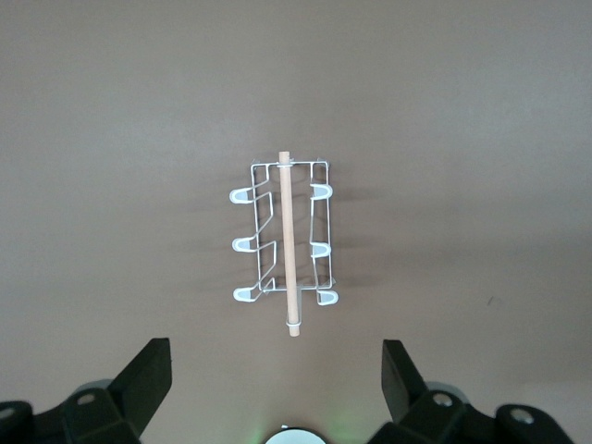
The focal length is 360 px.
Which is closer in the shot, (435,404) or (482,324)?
(435,404)

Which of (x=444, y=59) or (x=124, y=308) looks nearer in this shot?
(x=444, y=59)

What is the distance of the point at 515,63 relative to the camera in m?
0.601

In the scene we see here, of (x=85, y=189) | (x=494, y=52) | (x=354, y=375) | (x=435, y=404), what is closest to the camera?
(x=435, y=404)

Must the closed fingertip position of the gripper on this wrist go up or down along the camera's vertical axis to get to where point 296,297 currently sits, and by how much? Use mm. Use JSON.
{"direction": "down", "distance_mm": 35}

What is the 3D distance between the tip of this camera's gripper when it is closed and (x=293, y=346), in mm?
555

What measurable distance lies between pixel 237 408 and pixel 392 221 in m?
0.481

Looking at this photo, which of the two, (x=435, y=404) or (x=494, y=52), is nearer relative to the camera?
(x=435, y=404)

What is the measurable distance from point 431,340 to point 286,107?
512 mm

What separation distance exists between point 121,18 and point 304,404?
781mm

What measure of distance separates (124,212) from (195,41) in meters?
0.326

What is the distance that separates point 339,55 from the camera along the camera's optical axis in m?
0.603

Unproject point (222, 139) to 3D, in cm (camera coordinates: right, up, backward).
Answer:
(-13.4, 15.2, -62.9)

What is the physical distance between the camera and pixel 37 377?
711 millimetres

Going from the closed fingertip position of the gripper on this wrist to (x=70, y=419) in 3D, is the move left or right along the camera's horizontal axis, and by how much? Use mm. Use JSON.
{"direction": "left", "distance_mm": 53}

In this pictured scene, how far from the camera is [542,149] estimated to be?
623 millimetres

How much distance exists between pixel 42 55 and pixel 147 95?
0.189m

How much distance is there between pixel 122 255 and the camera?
66.7 centimetres

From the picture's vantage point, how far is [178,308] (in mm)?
683

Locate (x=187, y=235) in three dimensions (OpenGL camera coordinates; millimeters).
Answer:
(-205, -17, -658)

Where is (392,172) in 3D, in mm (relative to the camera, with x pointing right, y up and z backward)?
(166, 95, -634)

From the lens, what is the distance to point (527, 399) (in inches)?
27.76

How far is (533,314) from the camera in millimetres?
675

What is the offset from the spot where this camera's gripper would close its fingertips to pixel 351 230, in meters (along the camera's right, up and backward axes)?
(0.107, 0.054, -0.488)

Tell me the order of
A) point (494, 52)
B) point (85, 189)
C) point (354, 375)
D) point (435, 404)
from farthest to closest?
point (354, 375), point (85, 189), point (494, 52), point (435, 404)

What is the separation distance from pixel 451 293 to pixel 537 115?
1.139 feet

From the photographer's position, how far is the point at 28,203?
65.2 cm
